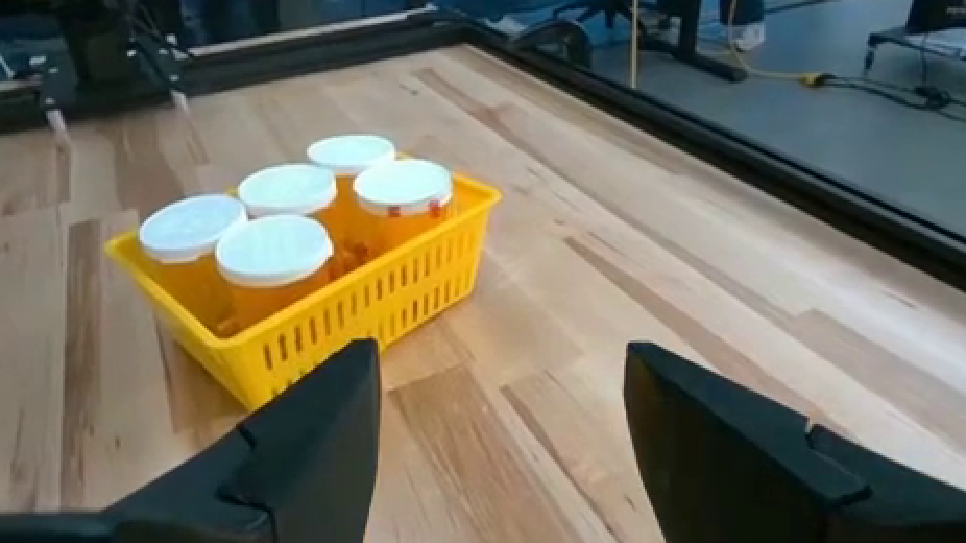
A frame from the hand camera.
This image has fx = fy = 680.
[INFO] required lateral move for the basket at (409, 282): left
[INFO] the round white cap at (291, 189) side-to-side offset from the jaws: left by 8.3 cm
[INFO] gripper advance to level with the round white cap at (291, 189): 20.5 cm
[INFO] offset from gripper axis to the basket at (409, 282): left by 2.8 cm / down by 6.4 cm
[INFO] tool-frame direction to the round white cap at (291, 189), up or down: down
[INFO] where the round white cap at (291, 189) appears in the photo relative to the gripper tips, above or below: above
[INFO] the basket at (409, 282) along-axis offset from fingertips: 18.4 cm
